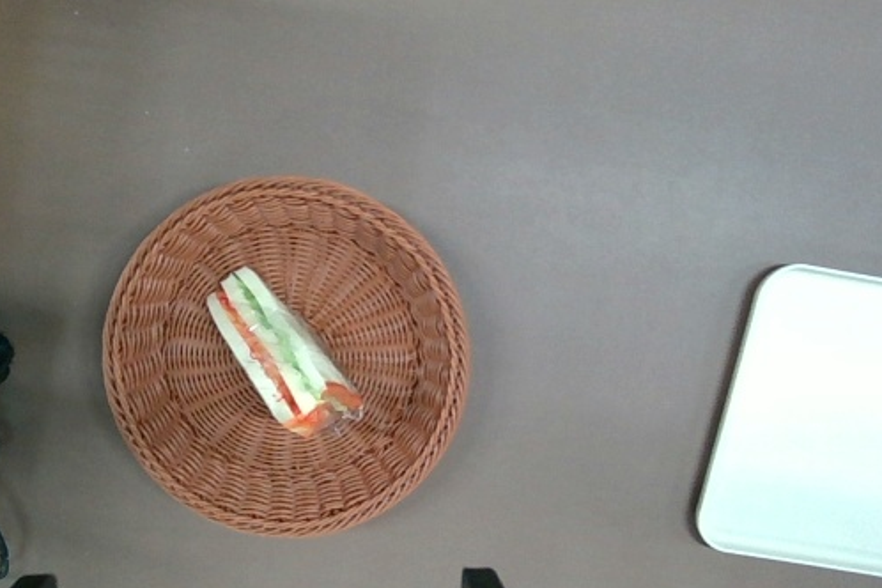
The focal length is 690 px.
Could you tell me whether the whole basket would fit into a gap 70 centimetres wide? True or false?
True

I want to know how far the whole basket is from the camera. In centimeters, please. Leave out the unit.
58.5

Distance from camera: which is greater, the sandwich or the tray?
tray

